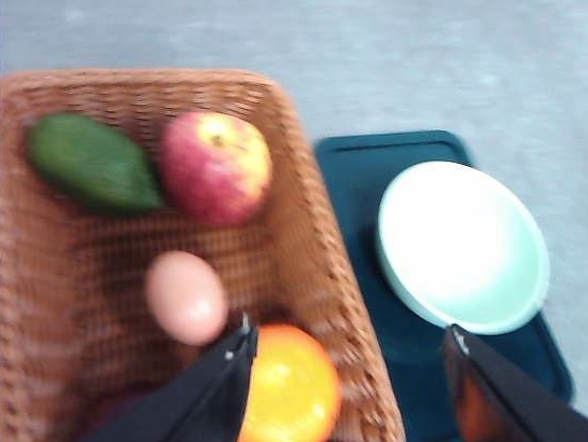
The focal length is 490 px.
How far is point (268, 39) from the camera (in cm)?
47.7
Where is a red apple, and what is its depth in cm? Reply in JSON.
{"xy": [215, 163], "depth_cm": 30.6}
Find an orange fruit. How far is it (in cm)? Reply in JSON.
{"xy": [294, 392], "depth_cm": 27.3}
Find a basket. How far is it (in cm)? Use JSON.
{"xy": [79, 336], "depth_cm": 30.0}
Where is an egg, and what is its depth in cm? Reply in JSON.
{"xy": [184, 292], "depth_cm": 29.5}
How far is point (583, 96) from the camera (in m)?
0.611
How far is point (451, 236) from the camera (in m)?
0.433
